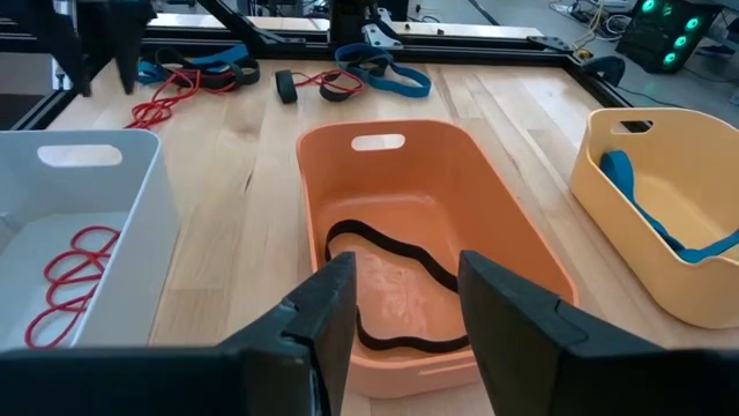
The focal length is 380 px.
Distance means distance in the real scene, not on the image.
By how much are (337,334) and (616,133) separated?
0.41 m

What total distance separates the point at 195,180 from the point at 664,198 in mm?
480

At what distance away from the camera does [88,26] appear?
1.677 ft

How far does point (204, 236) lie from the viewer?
0.32 meters

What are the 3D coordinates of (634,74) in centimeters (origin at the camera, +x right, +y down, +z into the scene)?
(200.2, -99.2, 279.9)

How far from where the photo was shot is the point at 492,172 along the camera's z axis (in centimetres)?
28.1

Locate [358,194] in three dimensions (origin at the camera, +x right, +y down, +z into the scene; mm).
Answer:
(-9, -11, 351)

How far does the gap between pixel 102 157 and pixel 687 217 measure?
0.54 m

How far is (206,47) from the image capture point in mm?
548

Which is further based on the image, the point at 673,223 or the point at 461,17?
the point at 461,17

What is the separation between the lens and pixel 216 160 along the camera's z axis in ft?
1.28

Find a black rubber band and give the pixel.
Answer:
(381, 245)

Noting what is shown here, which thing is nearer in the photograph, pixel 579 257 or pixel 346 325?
pixel 346 325

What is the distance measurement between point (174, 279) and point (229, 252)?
0.04m

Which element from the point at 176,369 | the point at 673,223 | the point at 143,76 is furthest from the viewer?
the point at 143,76

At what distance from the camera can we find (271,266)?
299 mm

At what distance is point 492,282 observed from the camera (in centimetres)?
8.2

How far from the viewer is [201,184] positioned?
0.36m
